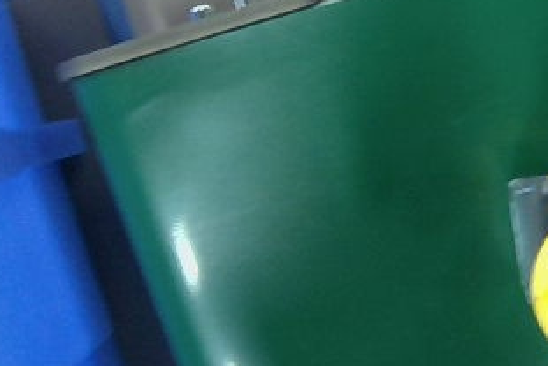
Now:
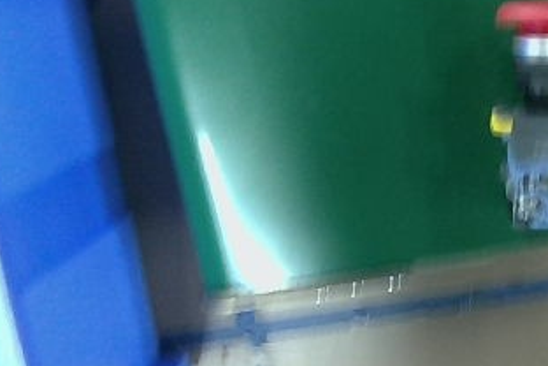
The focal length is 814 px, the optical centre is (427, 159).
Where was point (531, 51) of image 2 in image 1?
moved
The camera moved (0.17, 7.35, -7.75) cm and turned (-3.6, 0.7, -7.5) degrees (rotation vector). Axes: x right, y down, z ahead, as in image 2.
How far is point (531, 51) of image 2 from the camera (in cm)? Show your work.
Match in image 1: it moved, so can't triangulate
Depth by eye: about 30.0 cm
